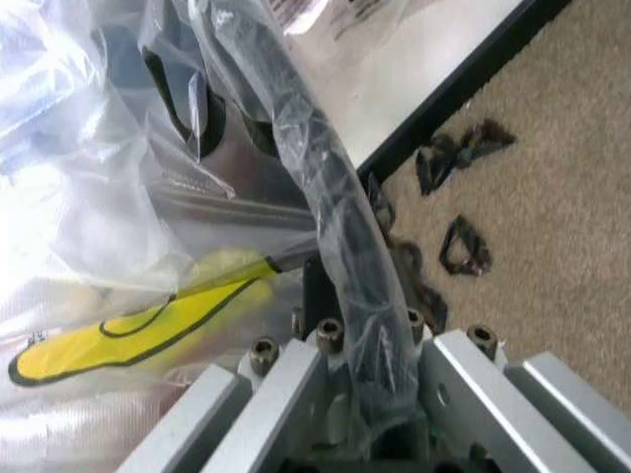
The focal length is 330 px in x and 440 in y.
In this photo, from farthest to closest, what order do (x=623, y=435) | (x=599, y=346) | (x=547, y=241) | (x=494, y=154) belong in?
(x=494, y=154)
(x=547, y=241)
(x=599, y=346)
(x=623, y=435)

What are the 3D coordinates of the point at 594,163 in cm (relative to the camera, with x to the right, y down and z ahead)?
(30.1, -5.9, 35.3)

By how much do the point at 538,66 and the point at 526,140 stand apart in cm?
7.4

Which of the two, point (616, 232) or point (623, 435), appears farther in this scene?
point (616, 232)

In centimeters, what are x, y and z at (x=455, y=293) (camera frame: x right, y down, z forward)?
(18.0, 5.6, 42.3)

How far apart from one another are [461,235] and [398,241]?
0.297ft

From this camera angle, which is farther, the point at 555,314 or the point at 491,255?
the point at 491,255

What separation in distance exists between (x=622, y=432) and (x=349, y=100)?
39.9cm

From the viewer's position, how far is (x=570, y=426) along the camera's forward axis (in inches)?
2.53

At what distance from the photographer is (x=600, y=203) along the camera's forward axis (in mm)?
343

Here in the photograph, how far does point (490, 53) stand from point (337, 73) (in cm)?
21.3

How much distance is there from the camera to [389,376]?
86 millimetres

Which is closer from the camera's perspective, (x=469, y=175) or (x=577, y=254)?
(x=577, y=254)

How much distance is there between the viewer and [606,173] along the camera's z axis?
0.344 m

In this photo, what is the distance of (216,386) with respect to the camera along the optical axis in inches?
2.92

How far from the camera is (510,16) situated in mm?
396

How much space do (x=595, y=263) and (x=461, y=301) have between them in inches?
5.38

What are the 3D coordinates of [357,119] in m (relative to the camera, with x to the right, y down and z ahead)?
(0.057, -0.120, 0.451)

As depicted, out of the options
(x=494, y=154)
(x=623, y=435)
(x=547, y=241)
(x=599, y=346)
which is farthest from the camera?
(x=494, y=154)

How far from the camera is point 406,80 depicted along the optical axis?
425mm

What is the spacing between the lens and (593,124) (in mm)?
361

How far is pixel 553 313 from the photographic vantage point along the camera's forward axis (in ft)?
1.148

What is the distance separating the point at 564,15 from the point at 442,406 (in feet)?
1.563
